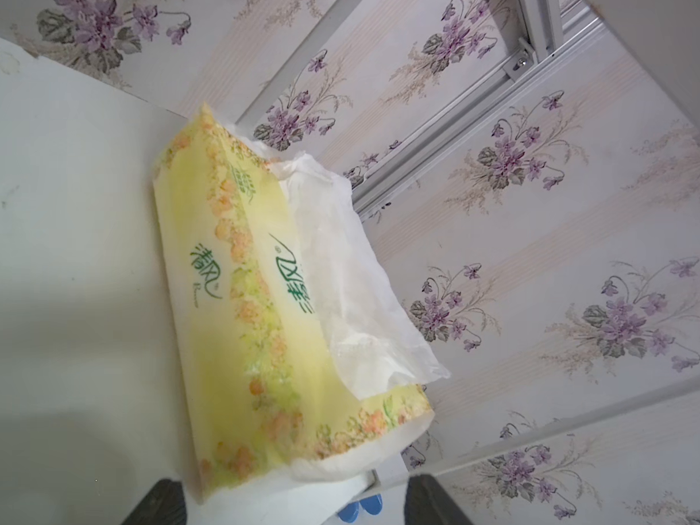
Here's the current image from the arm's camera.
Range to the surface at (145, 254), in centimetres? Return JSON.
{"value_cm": 14.0}
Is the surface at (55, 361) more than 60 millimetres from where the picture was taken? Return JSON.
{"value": true}
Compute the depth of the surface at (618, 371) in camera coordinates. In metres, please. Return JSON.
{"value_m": 0.497}
